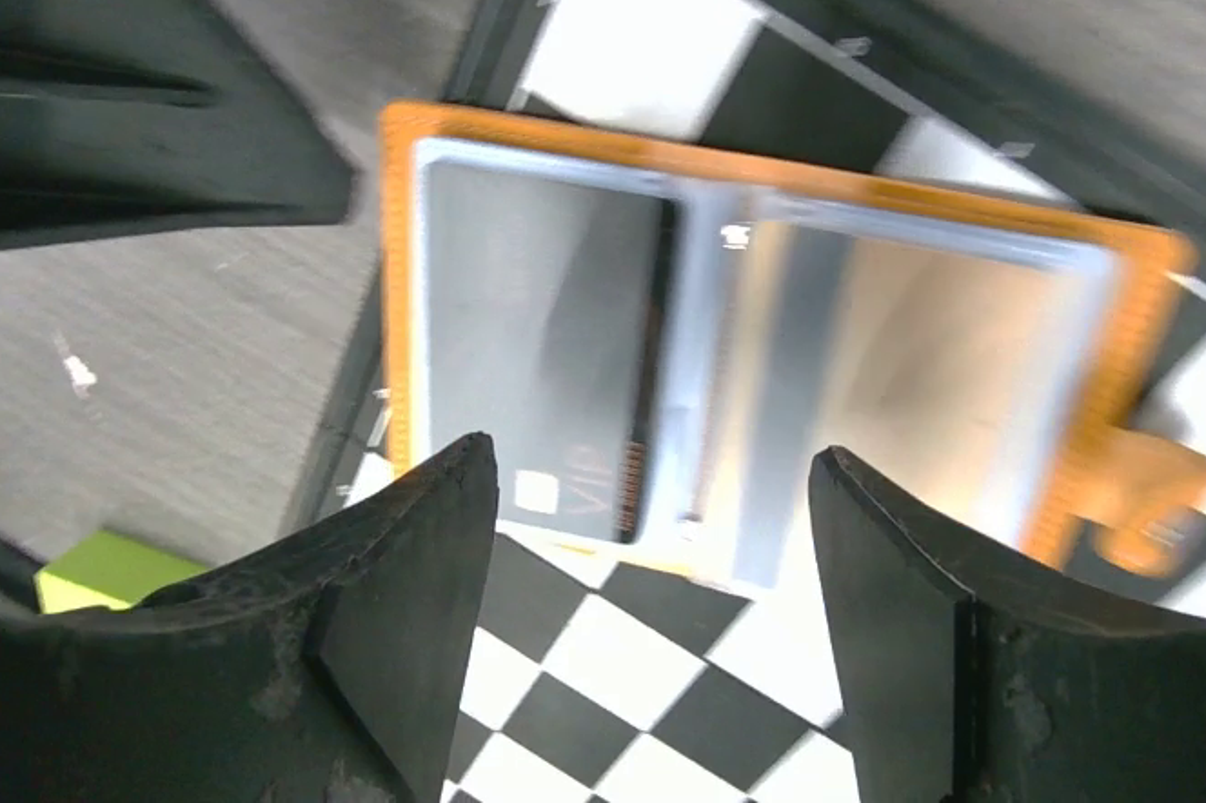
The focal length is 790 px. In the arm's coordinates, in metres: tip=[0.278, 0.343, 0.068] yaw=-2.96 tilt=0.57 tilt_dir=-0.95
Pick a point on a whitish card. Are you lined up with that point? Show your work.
Whitish card: pixel (910, 386)
Going straight down, the gripper lands at: (682, 409)
Offset right in the picture ≈ 0.048 m
Offset up in the picture ≈ 0.011 m
Picture right, in the arm's axes = (cos(yaw), sin(yaw)) = (cos(-2.96), sin(-2.96)) = (-0.984, -0.181)
Picture up, in the arm's axes = (-sin(yaw), cos(yaw)) = (0.181, -0.984)
Move = offset right · picture right + offset up · picture up = 0.048 · (-0.984, -0.181) + 0.011 · (0.181, -0.984) = (-0.045, -0.020) m
Target = tip + move = (0.278, 0.343) + (-0.045, -0.020) = (0.233, 0.323) m
Distance to move = √((-0.045)² + (-0.020)²) = 0.049 m
Lined up (within 0.02 m)? 0.049 ≥ 0.02, so no
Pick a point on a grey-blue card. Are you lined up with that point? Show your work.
Grey-blue card: pixel (547, 358)
Going straight down, the gripper lands at: (682, 409)
Offset right in the picture ≈ -0.030 m
Offset up in the picture ≈ 0.010 m
Picture right, in the arm's axes = (cos(yaw), sin(yaw)) = (cos(-2.96), sin(-2.96)) = (-0.984, -0.181)
Picture up, in the arm's axes = (-sin(yaw), cos(yaw)) = (0.181, -0.984)
Move = offset right · picture right + offset up · picture up = -0.030 · (-0.984, -0.181) + 0.010 · (0.181, -0.984) = (0.031, -0.004) m
Target = tip + move = (0.278, 0.343) + (0.031, -0.004) = (0.309, 0.339) m
Distance to move = √(0.031² + (-0.004)²) = 0.031 m
Lined up (within 0.02 m)? 0.031 ≥ 0.02, so no
